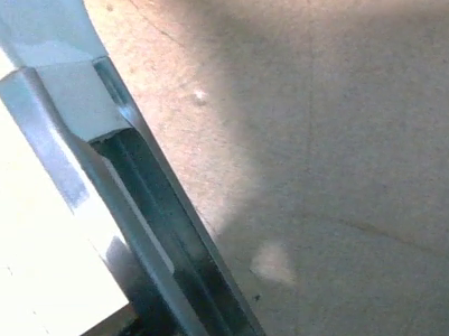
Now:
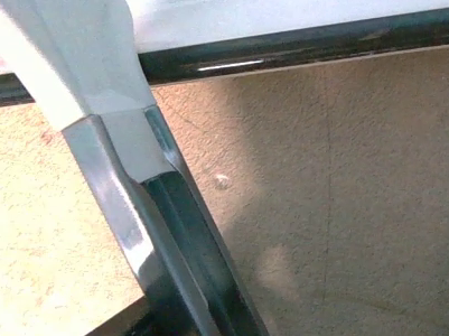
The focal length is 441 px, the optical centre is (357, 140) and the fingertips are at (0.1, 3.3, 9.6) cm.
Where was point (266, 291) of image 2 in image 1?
[243, 210]
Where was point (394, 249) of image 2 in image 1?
[376, 169]
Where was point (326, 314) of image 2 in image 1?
[305, 234]
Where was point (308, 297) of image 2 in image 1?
[287, 216]
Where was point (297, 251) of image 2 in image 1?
[276, 170]
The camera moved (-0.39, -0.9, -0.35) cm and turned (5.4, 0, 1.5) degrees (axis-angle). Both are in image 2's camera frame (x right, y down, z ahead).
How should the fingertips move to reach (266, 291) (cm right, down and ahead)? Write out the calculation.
Match in image 1: (243, 210)
Lens distortion: small
Corrected for the turn = (243, 210) rotated by (-5.4, 0, -1.5) degrees = (243, 256)
Disparity in y = 256 - 291 = -35 px
Pixels from centre = 256 - 140 = 116 px
Depth = (focal length · move down - pixels from centre · move ahead) / disparity = (441 · (-0.9) - 116 · (-0.35)) / (-35) = (-396.9 - (-40.6)) / (-35) = -356.3 / (-35) = 10.2 cm
Right of the camera = (x - centre x) · depth / focal length = (266 - 357) · 10.2 / 441 = -2.1 cm
Down from the camera = (y - centre y) · depth / focal length = (291 - 140) · 10.2 / 441 = 3.5 cm
From the fingertips = (right, down, depth) - fingertips = (-2.1, 3.5, 10.2) - (0.1, 3.3, 9.6) = (-2.2, 0.2, 0.6) cm
Between the fingers? maybe
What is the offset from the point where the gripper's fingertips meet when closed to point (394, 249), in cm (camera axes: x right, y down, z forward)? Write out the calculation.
Match in image 1: (376, 169)
Lens distortion: small
Corrected for the turn = (376, 169) rotated by (-5.4, 0, -1.5) degrees = (378, 211)
Disparity in y = 211 - 249 = -38 px
Pixels from centre = 211 - 140 = 71 px
Depth = (focal length · move down - pixels from centre · move ahead) / disparity = (441 · (-0.9) - 71 · (-0.35)) / (-38) = (-396.9 - (-24.85)) / (-38) = -372.05 / (-38) = 9.8 cm
Right of the camera = (x - centre x) · depth / focal length = (394 - 357) · 9.8 / 441 = 0.8 cm
Down from the camera = (y - centre y) · depth / focal length = (249 - 140) · 9.8 / 441 = 2.4 cm
From the fingertips = (right, down, depth) - fingertips = (0.8, 2.4, 9.8) - (0.1, 3.3, 9.6) = (0.7, -0.9, 0.2) cm
Between the fingers? maybe
